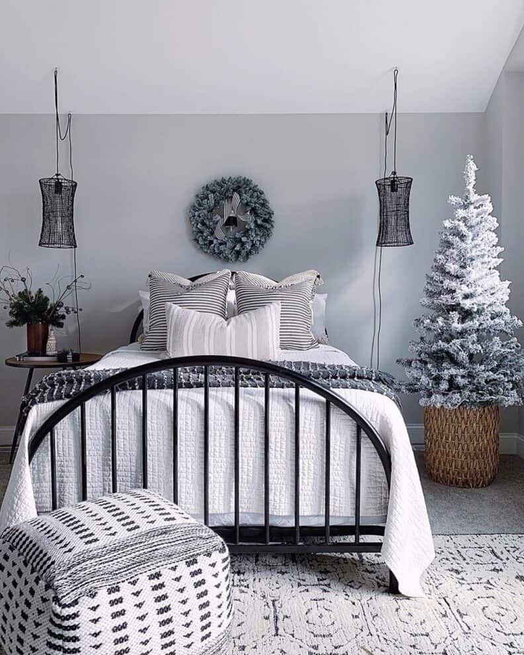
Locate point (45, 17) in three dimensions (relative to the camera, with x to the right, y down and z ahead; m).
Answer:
(-1.20, -1.71, 3.48)

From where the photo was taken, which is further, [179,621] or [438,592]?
[438,592]

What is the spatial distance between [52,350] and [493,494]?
105 inches

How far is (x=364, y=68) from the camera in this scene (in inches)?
153

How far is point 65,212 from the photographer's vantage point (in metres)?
3.89

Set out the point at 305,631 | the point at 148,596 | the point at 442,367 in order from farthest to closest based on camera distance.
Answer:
the point at 442,367 → the point at 305,631 → the point at 148,596

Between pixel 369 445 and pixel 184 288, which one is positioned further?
pixel 184 288

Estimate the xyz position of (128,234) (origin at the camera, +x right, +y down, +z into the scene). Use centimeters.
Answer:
(-89, -62, 422)

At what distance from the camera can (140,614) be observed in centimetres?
151

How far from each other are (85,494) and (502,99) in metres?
3.39

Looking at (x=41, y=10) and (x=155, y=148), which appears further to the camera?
(x=155, y=148)

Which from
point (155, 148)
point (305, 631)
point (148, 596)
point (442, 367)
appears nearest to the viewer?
point (148, 596)

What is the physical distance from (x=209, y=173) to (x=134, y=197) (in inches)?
20.7

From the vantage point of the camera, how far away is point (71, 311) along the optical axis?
13.9 feet

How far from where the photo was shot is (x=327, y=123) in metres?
4.20

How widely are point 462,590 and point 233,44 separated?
10.2 ft

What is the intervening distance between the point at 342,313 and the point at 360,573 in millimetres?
2177

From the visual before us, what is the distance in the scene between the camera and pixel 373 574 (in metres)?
2.33

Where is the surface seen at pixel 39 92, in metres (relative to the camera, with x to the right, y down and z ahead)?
(-1.41, -1.49, 4.01)

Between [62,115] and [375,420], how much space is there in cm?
311

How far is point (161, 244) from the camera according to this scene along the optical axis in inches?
167

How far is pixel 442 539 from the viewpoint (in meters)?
2.67

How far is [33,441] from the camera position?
2.12m
